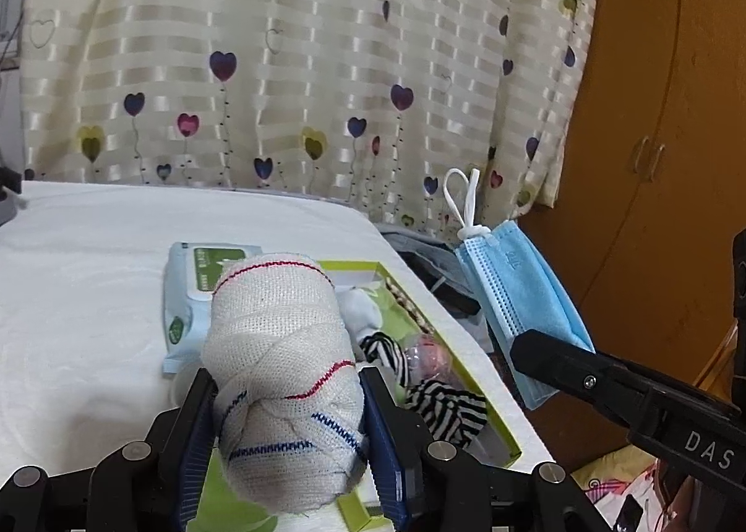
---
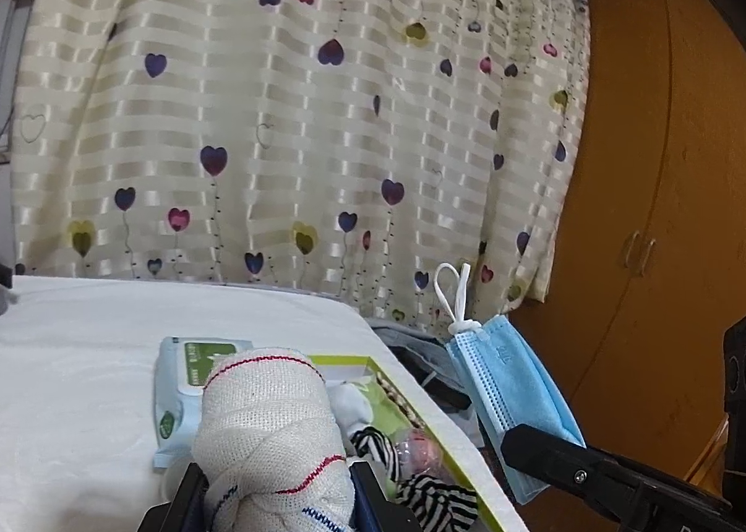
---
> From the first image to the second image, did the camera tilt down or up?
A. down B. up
B. up
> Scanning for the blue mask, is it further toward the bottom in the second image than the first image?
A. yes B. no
A. yes
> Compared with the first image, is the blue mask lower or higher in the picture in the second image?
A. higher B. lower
B. lower
